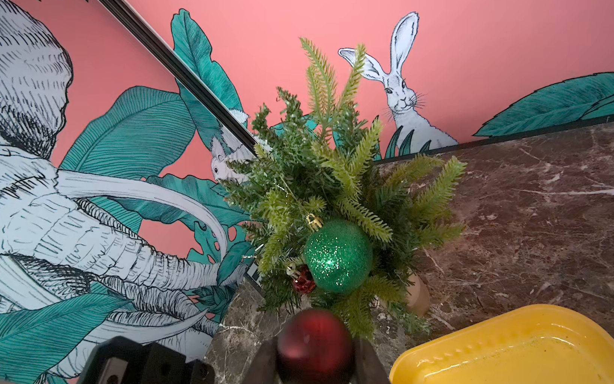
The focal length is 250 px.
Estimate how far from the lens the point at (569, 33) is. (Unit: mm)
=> 375 mm.
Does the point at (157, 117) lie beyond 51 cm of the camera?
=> Yes.
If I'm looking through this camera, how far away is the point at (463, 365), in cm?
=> 34.0 cm.
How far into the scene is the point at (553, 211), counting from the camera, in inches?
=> 15.2 in.
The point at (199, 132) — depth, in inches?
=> 31.2 in.
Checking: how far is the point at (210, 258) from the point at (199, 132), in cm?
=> 36.5 cm.
